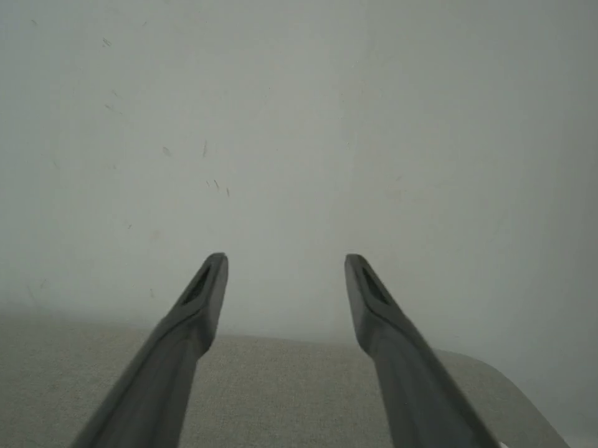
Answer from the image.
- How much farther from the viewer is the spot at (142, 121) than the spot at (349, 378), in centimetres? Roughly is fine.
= 9
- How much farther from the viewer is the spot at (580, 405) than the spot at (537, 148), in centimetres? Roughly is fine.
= 13
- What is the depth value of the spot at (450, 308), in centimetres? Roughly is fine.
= 53
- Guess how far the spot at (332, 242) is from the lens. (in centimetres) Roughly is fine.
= 50
